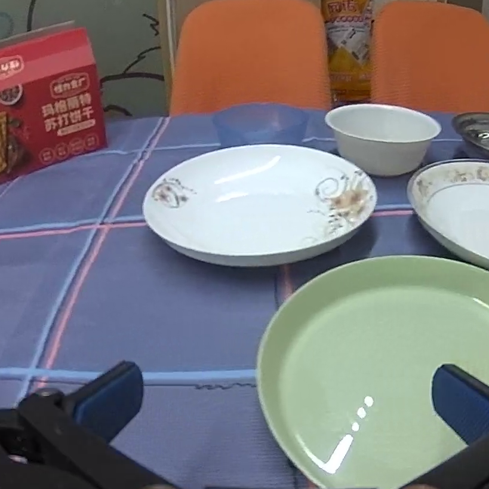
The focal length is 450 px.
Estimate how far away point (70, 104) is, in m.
0.443
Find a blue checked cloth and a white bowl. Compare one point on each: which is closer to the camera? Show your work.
Blue checked cloth: pixel (44, 278), depth ≈ 29.2 cm
White bowl: pixel (386, 146), depth ≈ 38.0 cm
Compare the depths: 29.2 < 38.0
Closer to the camera: blue checked cloth
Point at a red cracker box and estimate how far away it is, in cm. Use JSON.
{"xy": [11, 108], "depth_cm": 40.0}
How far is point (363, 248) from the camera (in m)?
0.322
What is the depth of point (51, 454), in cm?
7.1
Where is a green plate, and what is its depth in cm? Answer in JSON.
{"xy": [353, 351], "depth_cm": 24.1}
